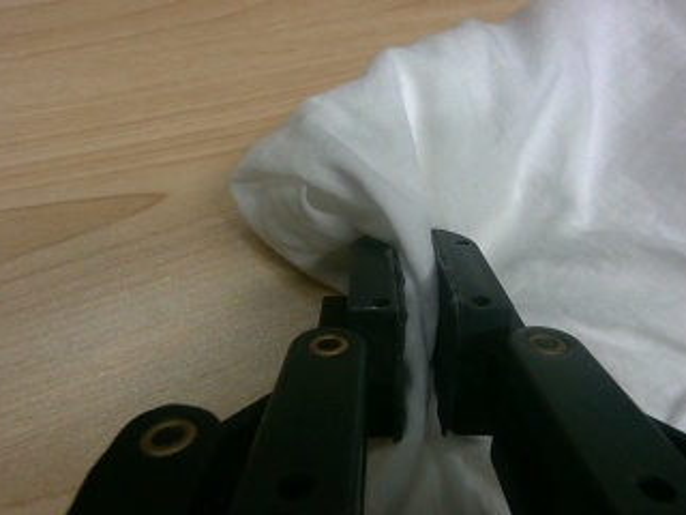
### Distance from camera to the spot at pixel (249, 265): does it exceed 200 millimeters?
no

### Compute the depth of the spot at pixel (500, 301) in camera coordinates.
about 75 millimeters

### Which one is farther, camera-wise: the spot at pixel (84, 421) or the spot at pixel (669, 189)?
the spot at pixel (669, 189)

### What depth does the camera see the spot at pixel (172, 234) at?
about 113 millimeters

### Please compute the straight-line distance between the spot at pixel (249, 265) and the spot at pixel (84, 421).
about 46 millimeters

